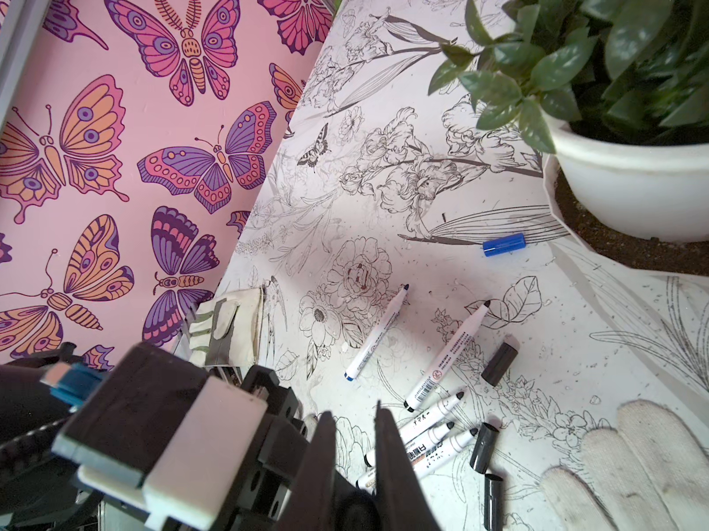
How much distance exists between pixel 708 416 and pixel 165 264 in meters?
0.788

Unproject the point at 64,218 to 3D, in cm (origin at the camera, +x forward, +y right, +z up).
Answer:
(52.4, -51.2, 7.8)

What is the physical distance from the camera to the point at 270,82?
0.638 meters

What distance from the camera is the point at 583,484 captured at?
0.211 meters

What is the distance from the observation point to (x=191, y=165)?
23.95 inches

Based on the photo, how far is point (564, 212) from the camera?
25.0cm

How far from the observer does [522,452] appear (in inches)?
9.37

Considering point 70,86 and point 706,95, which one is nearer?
point 706,95

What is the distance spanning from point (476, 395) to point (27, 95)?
0.719 m

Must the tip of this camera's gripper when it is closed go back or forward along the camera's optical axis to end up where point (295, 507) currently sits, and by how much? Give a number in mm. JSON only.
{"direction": "back", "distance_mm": 34}

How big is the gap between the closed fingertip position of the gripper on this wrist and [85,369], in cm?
8.7

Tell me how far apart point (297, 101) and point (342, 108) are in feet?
0.781

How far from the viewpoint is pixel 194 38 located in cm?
53.5

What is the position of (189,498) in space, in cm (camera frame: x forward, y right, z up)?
(7.8, -4.2, -5.6)

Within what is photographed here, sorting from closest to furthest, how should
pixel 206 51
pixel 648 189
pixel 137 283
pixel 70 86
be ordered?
pixel 648 189, pixel 70 86, pixel 206 51, pixel 137 283

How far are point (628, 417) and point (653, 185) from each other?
147mm

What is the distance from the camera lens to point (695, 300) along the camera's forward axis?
0.645 ft

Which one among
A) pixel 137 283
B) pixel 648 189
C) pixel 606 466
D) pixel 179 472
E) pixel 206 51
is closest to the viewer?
pixel 179 472

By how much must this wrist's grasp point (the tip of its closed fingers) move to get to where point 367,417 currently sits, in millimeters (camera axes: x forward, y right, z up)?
(241, 16, -110)

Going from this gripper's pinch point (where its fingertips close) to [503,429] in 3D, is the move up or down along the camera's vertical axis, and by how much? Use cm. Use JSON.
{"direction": "down", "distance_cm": 7.8}

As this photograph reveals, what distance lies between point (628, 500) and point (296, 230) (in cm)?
46.2

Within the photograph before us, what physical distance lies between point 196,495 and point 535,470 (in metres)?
0.250

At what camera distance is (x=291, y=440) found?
0.498 feet

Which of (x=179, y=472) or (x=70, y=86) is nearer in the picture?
(x=179, y=472)

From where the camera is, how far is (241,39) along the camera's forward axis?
57.9 cm

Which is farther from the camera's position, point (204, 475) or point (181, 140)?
point (181, 140)

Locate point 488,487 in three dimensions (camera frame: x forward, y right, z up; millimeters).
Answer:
(239, 105, -163)
